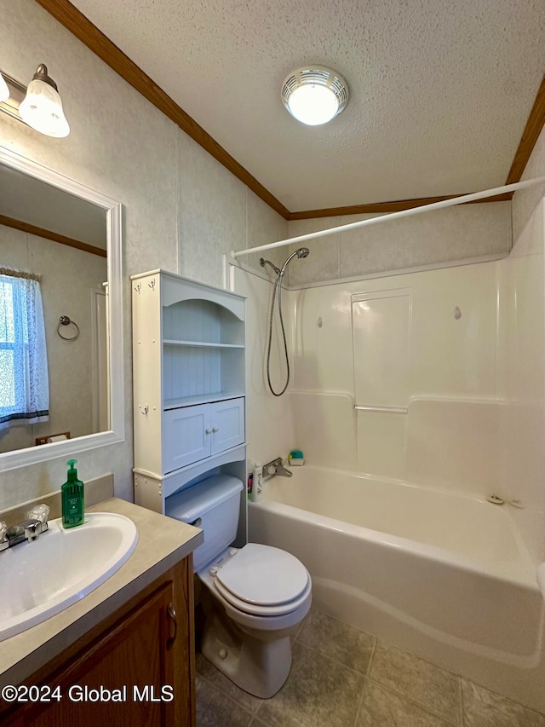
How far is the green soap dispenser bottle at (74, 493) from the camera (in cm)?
99.2
